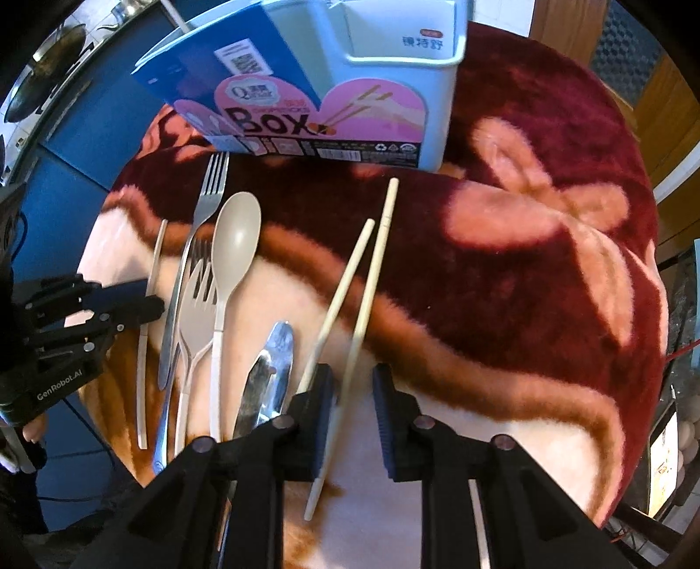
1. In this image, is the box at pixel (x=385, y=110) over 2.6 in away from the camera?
Yes.
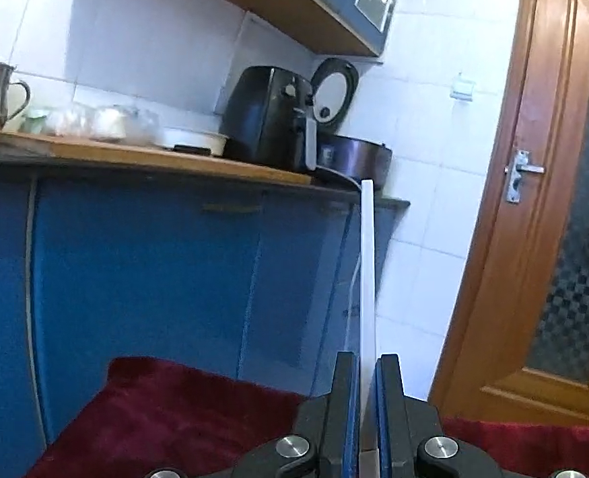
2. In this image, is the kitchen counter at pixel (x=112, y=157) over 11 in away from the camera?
Yes.
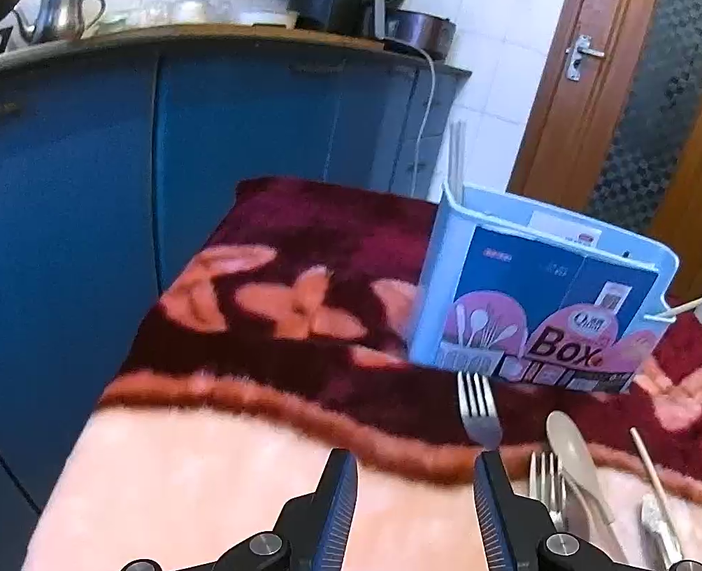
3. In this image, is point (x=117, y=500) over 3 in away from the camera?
Yes.
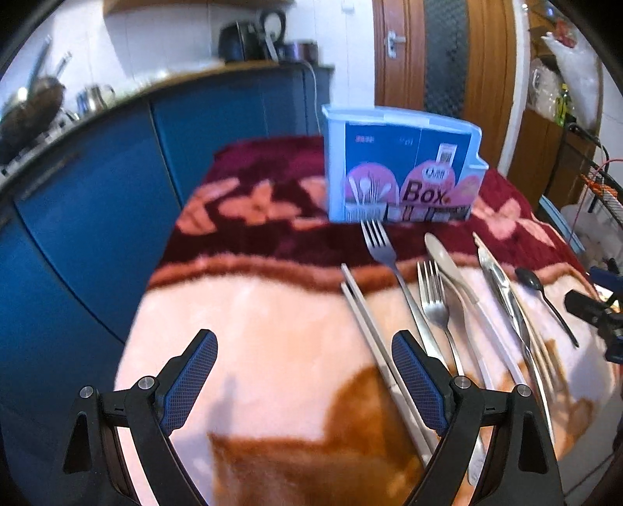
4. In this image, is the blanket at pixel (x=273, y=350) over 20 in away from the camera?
No.
